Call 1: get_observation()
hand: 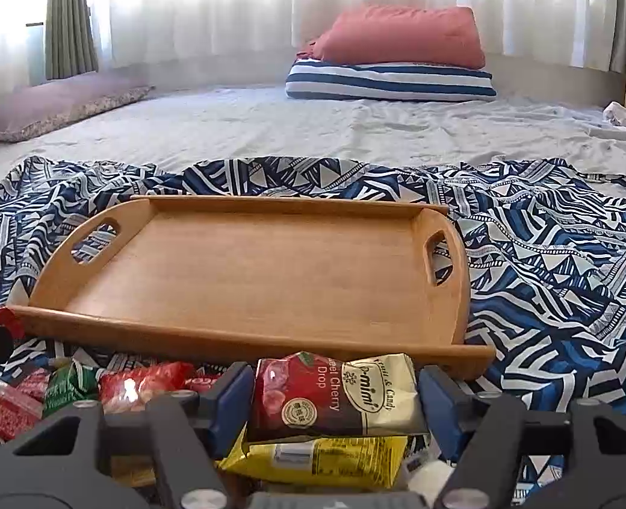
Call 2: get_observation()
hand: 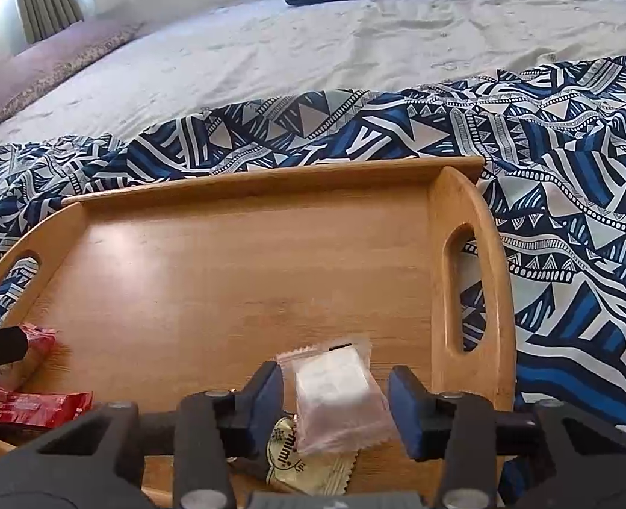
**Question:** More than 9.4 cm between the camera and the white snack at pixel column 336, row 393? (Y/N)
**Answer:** Y.

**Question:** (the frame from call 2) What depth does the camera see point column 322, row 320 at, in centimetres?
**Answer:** Approx. 23.3 cm.

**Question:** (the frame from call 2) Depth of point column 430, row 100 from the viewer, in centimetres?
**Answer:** Approx. 38.4 cm.

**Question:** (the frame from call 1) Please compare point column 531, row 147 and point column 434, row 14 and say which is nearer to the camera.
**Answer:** Point column 531, row 147.

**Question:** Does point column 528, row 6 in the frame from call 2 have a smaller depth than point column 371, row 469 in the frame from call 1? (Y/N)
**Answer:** N.

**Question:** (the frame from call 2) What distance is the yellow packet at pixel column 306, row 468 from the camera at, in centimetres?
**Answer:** Approx. 16.5 cm.

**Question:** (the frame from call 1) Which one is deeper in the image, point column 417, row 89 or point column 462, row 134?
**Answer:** Point column 417, row 89.

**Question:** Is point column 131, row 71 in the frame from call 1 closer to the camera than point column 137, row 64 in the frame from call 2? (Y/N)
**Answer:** N.

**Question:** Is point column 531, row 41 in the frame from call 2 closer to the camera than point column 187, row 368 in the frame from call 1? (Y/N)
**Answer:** N.

